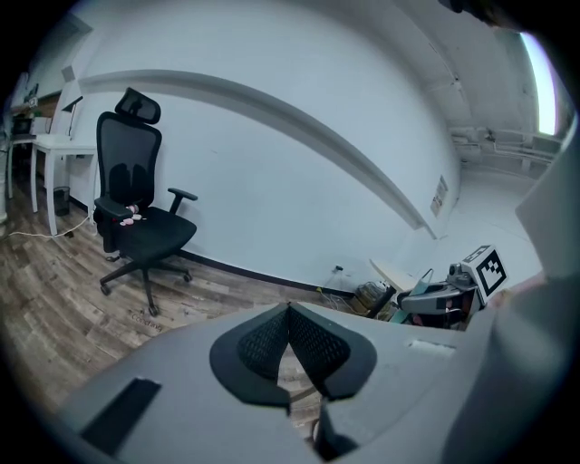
Operator: camera to the point at column 344, row 199 distance pls
Robot: 1245 mm
Operator: What is the Euclidean distance between the point at column 272, row 293 and the point at column 203, row 257?
Robot: 748 mm
Operator: Where in the image do you see a wall, and how far from the camera (in mm)?
Robot: column 271, row 180, 1056 mm
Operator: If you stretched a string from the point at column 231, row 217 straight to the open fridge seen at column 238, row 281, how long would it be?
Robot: not in view
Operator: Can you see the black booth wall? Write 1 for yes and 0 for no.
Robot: 0
